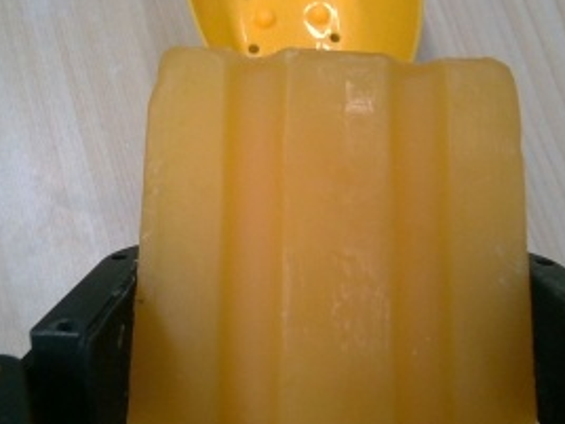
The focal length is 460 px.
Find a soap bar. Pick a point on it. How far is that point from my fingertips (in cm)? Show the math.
Where the fingertips would meet: pixel (313, 262), depth ≈ 11.2 cm
Soap bar: pixel (332, 347), depth ≈ 7.3 cm
Forward = object depth - fingertip depth = 7.3 - 11.2 = -3.9 cm
Right of the fingertips ≈ 0.0 cm
Down from the fingertips ≈ 1.1 cm
Distance = √(forward² + right² + down²) = √((-3.9)² + 0.0² + 1.1²) = 4.1 cm
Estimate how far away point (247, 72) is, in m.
0.081
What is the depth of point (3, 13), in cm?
19.7
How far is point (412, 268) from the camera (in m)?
0.076
